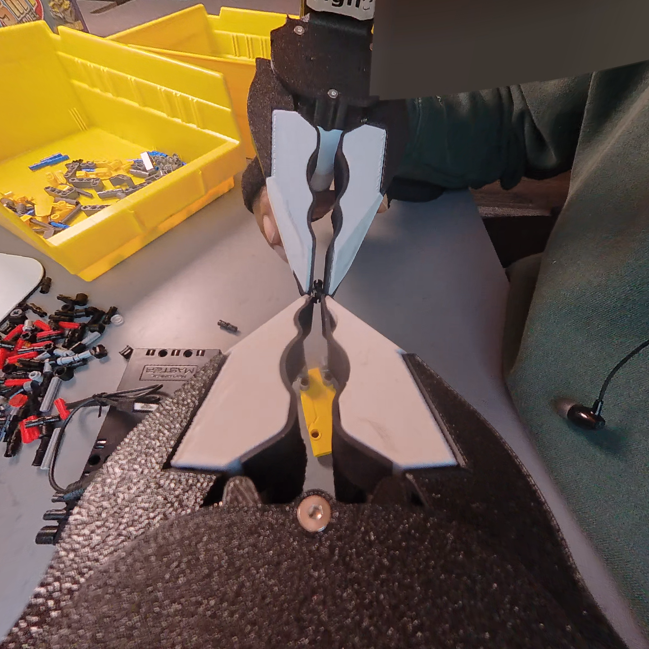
Distance from camera: which is greater, pixel (464, 642) or pixel (402, 457)?
Answer:
pixel (402, 457)
Which is farther out, pixel (225, 406) or pixel (561, 349)?
Answer:
pixel (561, 349)
I'd like to know the distance between pixel (225, 406) and pixel (402, 457).
Answer:
1.8 inches
Going by depth from the camera, is pixel (81, 140) the nearer one relative to pixel (459, 246)?
Answer:
no
